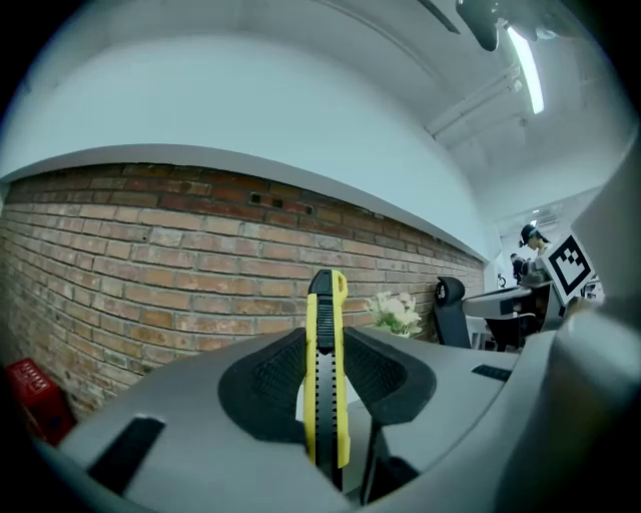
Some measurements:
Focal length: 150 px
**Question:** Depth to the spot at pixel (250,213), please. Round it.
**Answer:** 0.45 m

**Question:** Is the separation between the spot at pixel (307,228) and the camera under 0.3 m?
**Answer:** No

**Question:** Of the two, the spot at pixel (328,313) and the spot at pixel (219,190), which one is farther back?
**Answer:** The spot at pixel (219,190)

